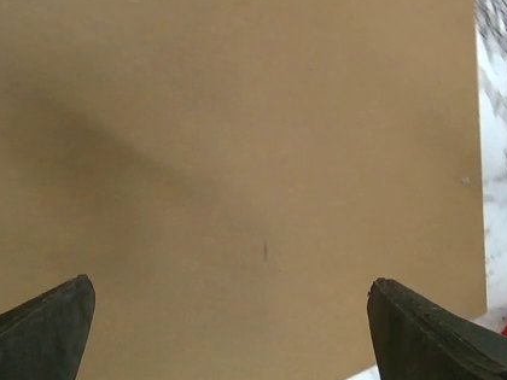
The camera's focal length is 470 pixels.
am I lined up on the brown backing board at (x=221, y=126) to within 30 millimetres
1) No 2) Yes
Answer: 2
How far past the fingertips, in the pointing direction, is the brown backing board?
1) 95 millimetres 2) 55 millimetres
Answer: 1
